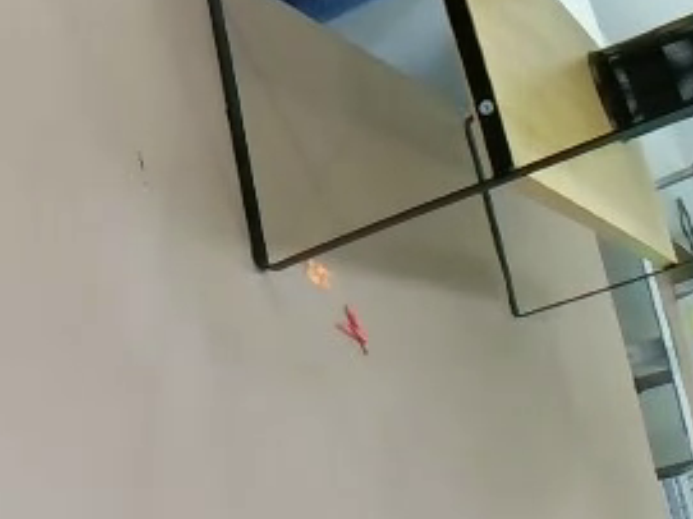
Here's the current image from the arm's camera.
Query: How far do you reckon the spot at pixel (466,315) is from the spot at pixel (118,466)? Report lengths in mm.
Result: Around 428 mm.
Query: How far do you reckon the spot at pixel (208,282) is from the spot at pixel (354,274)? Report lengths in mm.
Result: Around 157 mm.
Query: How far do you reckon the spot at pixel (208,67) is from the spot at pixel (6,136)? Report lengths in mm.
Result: Around 182 mm.
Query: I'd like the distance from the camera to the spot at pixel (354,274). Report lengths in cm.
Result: Around 62 cm.
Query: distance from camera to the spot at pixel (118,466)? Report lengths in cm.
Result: Around 39 cm.
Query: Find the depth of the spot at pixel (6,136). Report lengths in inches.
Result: Around 15 in.
